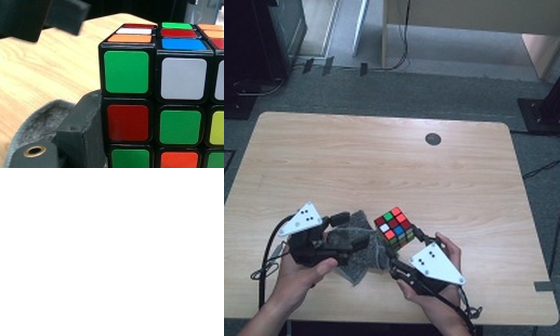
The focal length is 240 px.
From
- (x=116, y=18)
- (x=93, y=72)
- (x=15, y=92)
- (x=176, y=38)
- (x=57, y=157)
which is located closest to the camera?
(x=57, y=157)

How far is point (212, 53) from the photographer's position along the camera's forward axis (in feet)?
0.234

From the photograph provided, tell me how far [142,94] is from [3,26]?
0.055 metres

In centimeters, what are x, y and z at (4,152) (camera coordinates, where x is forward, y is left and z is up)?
(25.7, 10.5, -6.9)

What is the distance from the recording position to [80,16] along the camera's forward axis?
6.61 inches

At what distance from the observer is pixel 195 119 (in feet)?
0.260

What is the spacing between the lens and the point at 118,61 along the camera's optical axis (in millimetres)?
78

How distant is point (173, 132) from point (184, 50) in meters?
0.030

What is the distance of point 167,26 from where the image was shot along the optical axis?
0.354 feet

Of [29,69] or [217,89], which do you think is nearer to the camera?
[217,89]

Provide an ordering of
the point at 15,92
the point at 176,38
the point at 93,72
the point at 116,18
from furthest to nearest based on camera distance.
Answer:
the point at 116,18 → the point at 93,72 → the point at 15,92 → the point at 176,38

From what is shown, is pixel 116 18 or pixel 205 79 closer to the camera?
pixel 205 79

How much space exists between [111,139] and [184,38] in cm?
4.7

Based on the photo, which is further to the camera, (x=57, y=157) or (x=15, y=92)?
(x=15, y=92)

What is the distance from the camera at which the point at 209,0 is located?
1654 mm

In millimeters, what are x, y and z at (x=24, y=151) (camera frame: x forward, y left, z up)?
(68, 23, -18)

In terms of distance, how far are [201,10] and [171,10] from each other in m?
0.470

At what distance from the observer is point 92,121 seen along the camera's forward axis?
76mm

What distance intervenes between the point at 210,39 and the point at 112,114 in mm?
45

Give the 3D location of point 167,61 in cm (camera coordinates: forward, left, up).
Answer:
(7.4, -1.8, 0.7)

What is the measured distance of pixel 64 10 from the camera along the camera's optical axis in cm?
16.5

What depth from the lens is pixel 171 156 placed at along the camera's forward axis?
87mm
